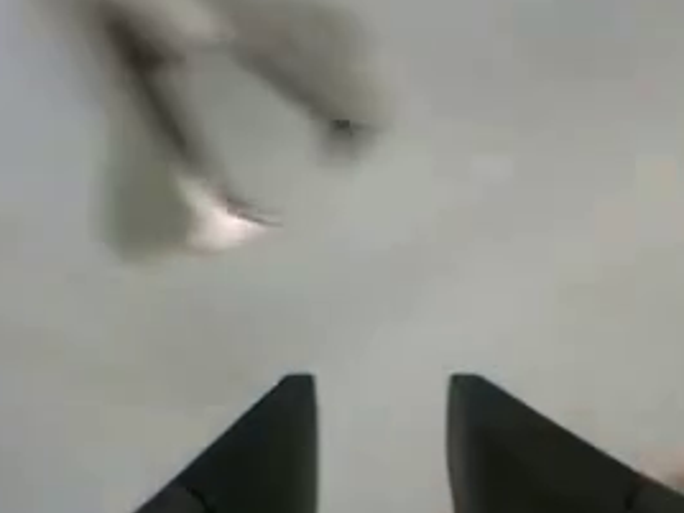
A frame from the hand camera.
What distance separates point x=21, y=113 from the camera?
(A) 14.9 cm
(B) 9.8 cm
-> (A) 14.9 cm
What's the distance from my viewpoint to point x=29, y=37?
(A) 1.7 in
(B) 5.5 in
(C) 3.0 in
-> (B) 5.5 in
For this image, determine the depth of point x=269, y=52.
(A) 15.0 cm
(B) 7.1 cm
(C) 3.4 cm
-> (A) 15.0 cm
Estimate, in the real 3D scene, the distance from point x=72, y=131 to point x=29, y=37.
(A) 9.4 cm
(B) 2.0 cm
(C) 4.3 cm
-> (B) 2.0 cm
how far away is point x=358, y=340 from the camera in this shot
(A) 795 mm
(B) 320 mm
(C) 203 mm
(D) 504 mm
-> (C) 203 mm
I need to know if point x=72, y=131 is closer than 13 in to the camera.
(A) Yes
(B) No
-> (A) Yes
